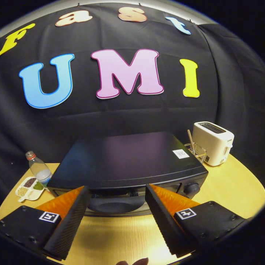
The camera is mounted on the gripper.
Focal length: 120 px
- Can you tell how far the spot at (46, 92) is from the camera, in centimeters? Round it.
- 46 centimeters
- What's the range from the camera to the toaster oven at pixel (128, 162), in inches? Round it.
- 10 inches
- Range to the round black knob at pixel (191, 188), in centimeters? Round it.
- 20 centimeters
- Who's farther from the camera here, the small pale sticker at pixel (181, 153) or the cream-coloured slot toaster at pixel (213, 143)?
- the cream-coloured slot toaster
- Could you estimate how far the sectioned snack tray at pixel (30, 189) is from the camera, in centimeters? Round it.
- 30 centimeters
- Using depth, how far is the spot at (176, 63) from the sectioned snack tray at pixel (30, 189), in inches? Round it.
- 42 inches
